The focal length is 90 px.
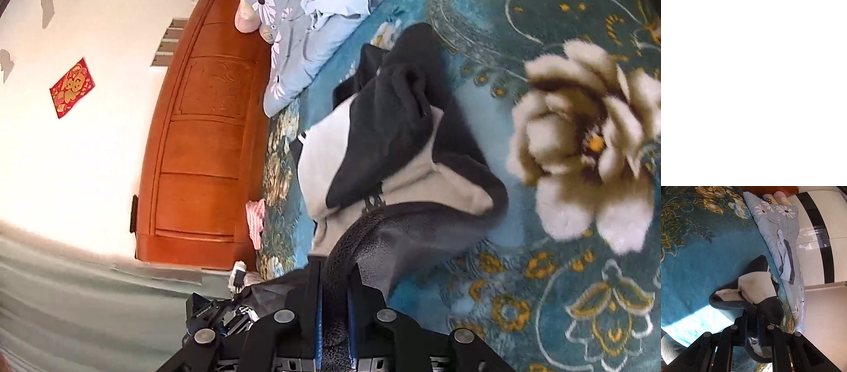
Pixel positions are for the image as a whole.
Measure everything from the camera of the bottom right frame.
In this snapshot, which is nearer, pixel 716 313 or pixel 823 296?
pixel 716 313

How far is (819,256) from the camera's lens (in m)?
1.446

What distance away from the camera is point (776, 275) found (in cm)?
60.5

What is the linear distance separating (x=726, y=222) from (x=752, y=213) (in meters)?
0.285

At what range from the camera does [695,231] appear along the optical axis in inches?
7.92

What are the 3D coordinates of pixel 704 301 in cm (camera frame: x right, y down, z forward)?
(-13.4, 6.0, 20.5)

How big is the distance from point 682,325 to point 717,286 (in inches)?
6.09

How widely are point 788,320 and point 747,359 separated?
1.825ft

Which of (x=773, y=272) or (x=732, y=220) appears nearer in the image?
(x=732, y=220)

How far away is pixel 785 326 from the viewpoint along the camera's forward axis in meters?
0.615

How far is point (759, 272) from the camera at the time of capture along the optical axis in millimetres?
314

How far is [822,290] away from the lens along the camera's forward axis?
9.220 ft

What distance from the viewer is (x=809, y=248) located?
58.65 inches

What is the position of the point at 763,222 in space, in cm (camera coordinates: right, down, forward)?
(6.5, -37.8, 49.9)

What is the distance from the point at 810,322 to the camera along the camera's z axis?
2001 millimetres

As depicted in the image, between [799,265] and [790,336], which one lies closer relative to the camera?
[790,336]

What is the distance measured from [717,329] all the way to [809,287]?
392.4 centimetres

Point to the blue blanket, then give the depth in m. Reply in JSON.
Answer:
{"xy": [692, 266], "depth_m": 0.192}
